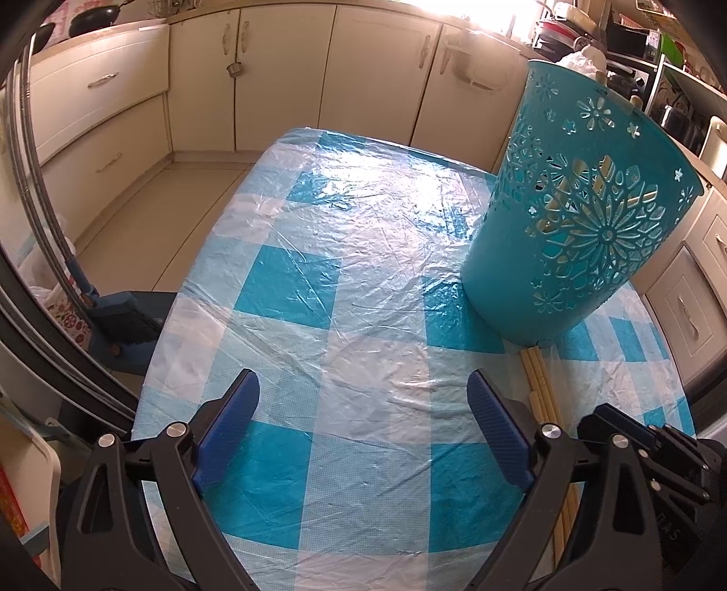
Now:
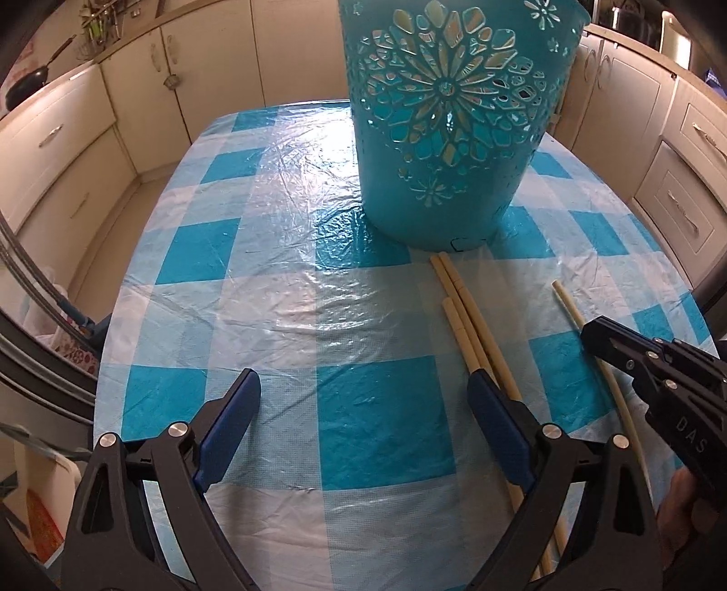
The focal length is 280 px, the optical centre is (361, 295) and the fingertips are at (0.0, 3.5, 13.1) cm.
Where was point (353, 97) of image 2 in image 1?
[518, 196]
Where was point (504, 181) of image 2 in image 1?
[595, 304]
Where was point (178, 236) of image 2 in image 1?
[262, 257]
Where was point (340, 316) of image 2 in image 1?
[450, 397]
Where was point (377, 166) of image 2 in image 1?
[510, 264]
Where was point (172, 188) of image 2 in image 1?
[250, 193]
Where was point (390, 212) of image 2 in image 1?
[498, 303]
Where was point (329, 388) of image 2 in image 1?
[441, 464]
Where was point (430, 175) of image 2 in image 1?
[556, 290]
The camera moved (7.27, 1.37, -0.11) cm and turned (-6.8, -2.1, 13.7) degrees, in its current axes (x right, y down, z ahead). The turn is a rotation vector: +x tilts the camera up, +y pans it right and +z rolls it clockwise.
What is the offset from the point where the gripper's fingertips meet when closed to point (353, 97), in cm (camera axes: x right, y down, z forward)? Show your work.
In image 1: (518, 196)
Lens distortion: too large to triangulate
Estimated depth ≈ 11.5 cm
Right of the camera ≈ -0.4 cm
Down from the camera ≈ -9.9 cm
Offset = (right, down, depth) - fingertips = (-0.4, -9.9, 11.5) - (0.0, 3.5, 13.1) = (-0.4, -13.4, -1.6) cm
Would closing now pinch that exact spot? no
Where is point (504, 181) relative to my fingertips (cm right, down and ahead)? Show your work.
In image 1: (595, 304)
Lens distortion: too large to triangulate
Estimated depth ≈ 11.8 cm
Right of the camera ≈ 7.2 cm
Down from the camera ≈ -5.7 cm
Offset = (right, down, depth) - fingertips = (7.2, -5.7, 11.8) - (0.0, 3.5, 13.1) = (7.2, -9.2, -1.3) cm
Would closing now pinch that exact spot? no
